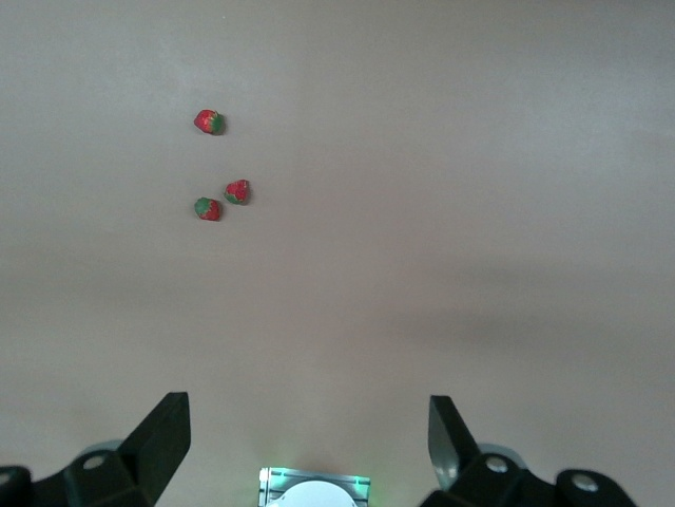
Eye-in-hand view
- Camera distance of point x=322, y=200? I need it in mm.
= 602
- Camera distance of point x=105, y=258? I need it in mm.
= 630
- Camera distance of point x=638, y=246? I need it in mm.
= 611
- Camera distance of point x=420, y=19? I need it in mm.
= 540
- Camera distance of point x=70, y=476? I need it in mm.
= 99
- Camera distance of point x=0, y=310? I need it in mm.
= 654
